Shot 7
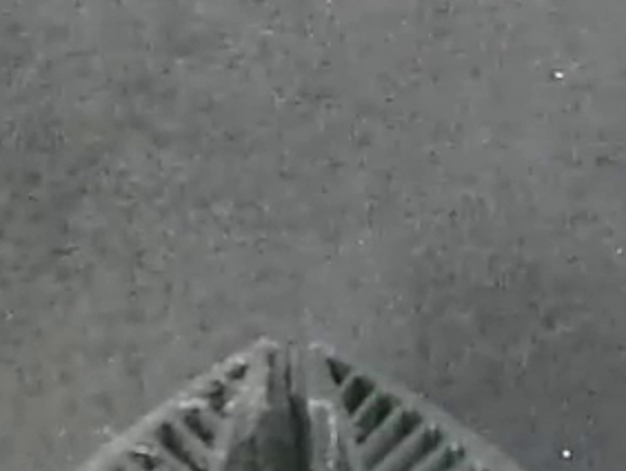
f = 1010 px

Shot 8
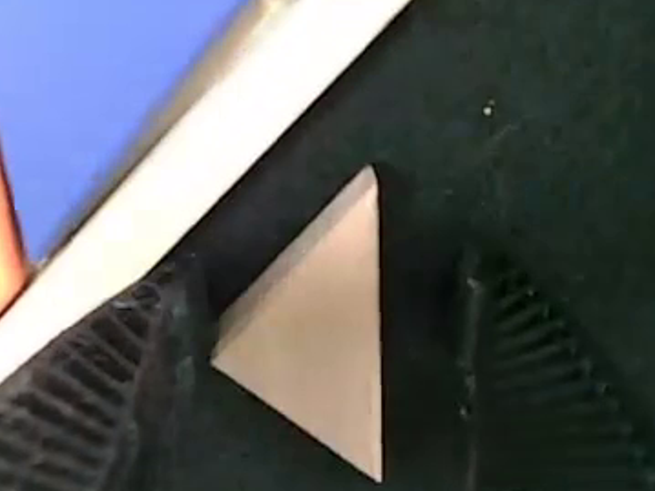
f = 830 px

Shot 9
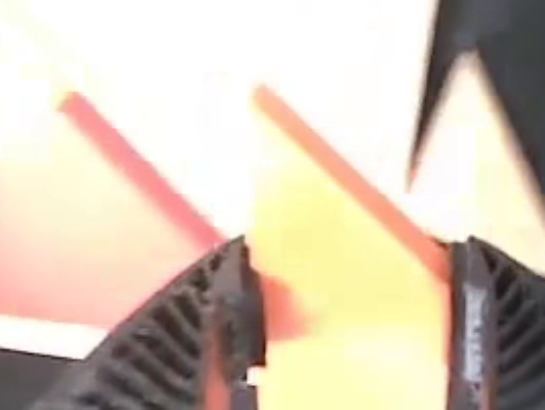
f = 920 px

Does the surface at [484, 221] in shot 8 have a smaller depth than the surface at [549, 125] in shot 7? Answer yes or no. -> Yes.
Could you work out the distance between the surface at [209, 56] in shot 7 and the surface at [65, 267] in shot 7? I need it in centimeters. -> 4.4
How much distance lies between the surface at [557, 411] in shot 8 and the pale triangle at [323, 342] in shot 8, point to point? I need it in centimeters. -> 3.7
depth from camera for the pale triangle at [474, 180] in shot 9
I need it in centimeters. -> 16.9
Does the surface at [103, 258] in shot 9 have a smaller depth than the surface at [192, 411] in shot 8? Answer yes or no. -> No.
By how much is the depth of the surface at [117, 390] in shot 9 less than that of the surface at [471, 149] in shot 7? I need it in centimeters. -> 6.6
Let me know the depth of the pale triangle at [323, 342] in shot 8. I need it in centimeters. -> 12.4
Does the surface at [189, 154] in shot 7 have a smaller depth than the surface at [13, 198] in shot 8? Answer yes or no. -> No.
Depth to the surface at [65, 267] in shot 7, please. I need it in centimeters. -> 17.1
